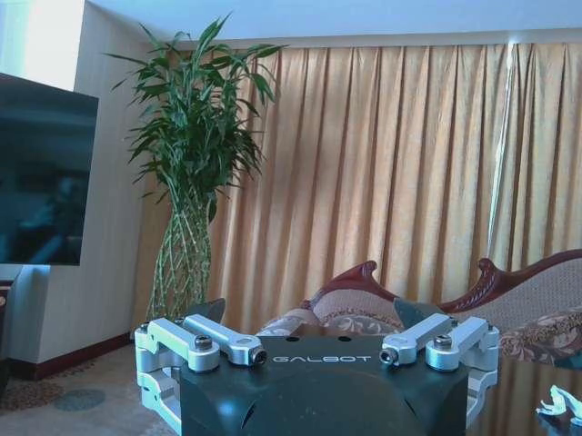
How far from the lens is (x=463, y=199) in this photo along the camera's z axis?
2.26 meters

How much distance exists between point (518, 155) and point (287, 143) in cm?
150.3

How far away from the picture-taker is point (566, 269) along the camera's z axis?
65.23 inches

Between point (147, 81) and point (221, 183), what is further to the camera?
point (147, 81)

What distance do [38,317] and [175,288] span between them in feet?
2.83

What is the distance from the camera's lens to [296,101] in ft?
8.47

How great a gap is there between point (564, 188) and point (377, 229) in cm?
114.9

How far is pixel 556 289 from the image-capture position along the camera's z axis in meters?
1.63

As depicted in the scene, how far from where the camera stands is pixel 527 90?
7.350ft

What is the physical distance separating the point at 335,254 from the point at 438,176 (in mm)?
856

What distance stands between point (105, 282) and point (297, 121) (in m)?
1.77

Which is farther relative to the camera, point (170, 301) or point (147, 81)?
point (147, 81)

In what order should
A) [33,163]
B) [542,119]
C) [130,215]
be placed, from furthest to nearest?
[130,215] > [542,119] > [33,163]

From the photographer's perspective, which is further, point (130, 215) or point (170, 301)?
point (130, 215)

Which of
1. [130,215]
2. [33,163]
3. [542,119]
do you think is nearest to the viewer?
[33,163]

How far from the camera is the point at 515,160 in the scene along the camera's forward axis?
2.23 metres

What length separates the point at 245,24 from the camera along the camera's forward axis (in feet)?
7.31

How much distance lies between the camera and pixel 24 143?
1.79 meters

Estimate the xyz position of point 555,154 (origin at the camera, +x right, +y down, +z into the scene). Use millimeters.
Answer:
(1631, -422, 2201)

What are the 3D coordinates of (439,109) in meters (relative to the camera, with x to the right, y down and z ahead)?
(0.974, -0.750, 2.355)

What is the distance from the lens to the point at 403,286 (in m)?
2.32

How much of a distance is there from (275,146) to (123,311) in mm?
1694

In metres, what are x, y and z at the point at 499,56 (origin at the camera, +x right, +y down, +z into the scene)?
(1.326, -1.064, 2.270)
